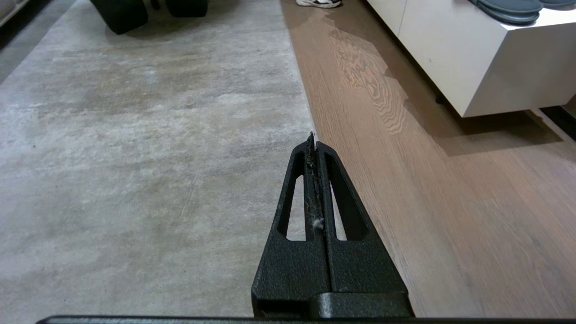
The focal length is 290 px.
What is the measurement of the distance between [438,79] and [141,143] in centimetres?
111.4

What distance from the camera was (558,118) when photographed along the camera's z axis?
1.048 metres

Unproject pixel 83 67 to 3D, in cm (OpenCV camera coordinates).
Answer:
(-101.0, -49.7, 143.0)

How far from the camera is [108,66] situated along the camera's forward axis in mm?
1429

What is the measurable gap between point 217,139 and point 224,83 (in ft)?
1.186

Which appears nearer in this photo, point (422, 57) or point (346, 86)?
point (422, 57)

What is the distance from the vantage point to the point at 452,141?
1.031 m

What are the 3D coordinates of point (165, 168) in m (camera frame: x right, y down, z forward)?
(-0.412, 0.007, 0.991)

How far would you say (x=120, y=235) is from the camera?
0.835 m

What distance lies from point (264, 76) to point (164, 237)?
0.837 m

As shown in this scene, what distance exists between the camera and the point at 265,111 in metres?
1.167

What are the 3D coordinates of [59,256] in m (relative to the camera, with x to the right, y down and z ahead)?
(-0.629, 0.249, 0.800)

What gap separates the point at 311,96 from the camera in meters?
1.226

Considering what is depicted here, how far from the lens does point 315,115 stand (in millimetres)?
1144

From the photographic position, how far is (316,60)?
140.9 centimetres

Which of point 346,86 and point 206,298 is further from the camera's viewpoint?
point 346,86

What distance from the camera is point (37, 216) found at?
88.8 cm

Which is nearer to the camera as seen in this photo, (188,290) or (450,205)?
(188,290)

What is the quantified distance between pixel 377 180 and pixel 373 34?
1.010m

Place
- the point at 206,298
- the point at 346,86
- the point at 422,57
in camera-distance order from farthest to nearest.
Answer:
1. the point at 346,86
2. the point at 422,57
3. the point at 206,298

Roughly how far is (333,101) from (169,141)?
668 mm

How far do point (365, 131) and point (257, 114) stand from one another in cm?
42.2

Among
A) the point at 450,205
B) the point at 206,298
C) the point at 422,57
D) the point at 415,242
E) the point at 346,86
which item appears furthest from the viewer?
the point at 346,86
